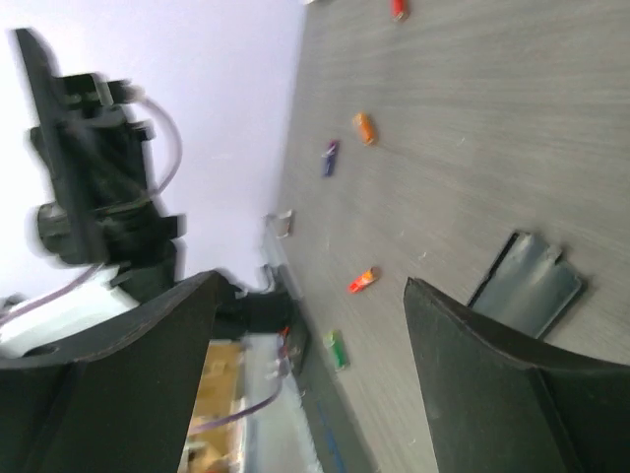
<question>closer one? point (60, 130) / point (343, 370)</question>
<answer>Point (60, 130).</answer>
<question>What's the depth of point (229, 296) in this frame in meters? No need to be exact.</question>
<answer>0.52 m.</answer>
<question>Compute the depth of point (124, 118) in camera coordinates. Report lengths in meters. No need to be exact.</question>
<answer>0.34 m.</answer>
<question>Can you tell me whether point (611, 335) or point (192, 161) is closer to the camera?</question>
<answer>Point (611, 335).</answer>
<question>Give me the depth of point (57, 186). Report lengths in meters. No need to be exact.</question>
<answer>0.26 m.</answer>
